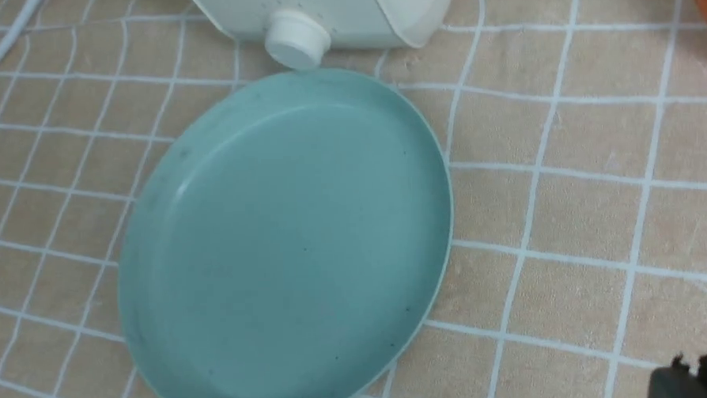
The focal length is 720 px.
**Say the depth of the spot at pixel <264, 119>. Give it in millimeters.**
406 mm

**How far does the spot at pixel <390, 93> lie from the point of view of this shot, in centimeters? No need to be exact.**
37 cm

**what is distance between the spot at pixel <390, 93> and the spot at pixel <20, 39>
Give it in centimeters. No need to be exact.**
34 cm

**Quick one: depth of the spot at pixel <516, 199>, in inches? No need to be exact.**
13 in

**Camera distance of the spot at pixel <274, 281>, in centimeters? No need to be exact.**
37 cm

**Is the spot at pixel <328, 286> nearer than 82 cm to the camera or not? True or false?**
True

